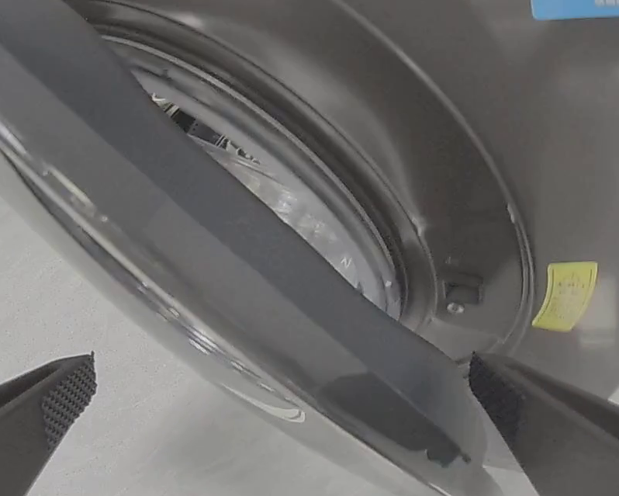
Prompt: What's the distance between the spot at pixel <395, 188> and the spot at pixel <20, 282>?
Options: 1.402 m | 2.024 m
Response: 1.402 m

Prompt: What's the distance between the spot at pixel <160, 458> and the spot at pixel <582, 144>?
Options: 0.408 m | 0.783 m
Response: 0.783 m

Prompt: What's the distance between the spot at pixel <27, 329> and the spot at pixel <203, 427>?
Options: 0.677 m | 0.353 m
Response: 0.677 m

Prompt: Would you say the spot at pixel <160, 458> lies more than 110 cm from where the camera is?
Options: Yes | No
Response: No

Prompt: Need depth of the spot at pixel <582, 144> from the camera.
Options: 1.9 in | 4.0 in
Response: 4.0 in

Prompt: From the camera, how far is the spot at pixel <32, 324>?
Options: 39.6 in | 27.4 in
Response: 39.6 in

